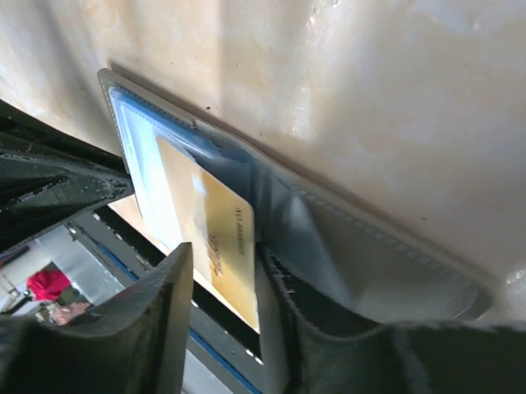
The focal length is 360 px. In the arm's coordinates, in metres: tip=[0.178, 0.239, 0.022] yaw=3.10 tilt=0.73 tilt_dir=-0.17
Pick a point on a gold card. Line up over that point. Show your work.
Gold card: pixel (212, 213)
Spot straight below the gripper: (224, 248)
Gap right in the image ≈ -0.005 m
Gap up in the image ≈ 0.019 m
Image right, in the arm's axes = (cos(yaw), sin(yaw)) = (cos(3.10), sin(3.10)) = (-0.999, 0.042)
Image up, in the arm's axes = (-sin(yaw), cos(yaw)) = (-0.042, -0.999)
Move = gap right × image right + gap up × image up = -0.005 × (-0.999, 0.042) + 0.019 × (-0.042, -0.999) = (0.004, -0.019) m
Target = tip + move = (0.178, 0.239) + (0.004, -0.019) = (0.182, 0.220) m
Length of the move = √(0.004² + (-0.019)²) = 0.019 m
Lined up before moving (within 0.02 m)? 0.019 < 0.02, so yes
